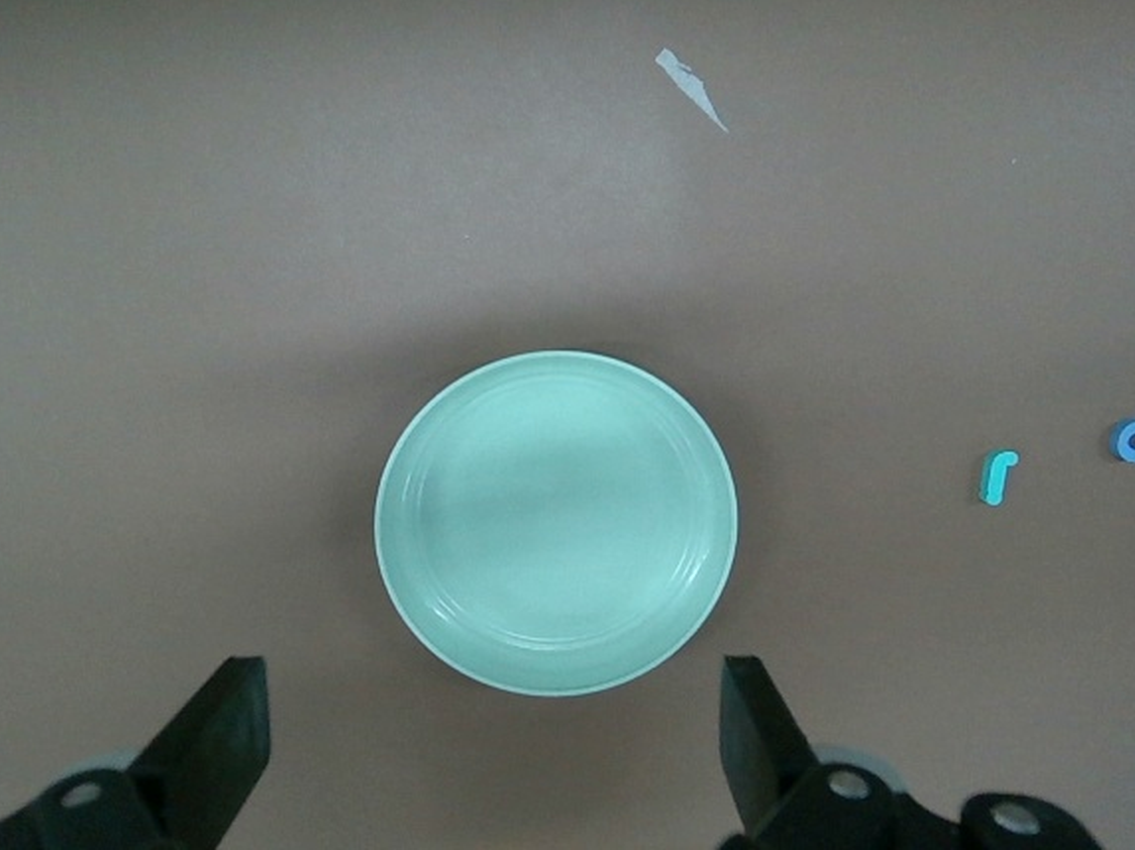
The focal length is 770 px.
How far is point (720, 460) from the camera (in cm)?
41.6
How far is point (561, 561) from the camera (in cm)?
44.5
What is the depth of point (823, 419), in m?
0.438
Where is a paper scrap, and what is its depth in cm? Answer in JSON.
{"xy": [668, 62], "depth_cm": 40.3}
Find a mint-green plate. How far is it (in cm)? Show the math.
Position in the image: (559, 502)
Endpoints: (377, 523), (735, 523)
Span in pixels = 735 − 377 = 358 px
Physical span ≈ 19.6 cm
Depth = focal length × physical span ÷ span in pixels = 770 × 19.6 ÷ 358 = 42.2 cm
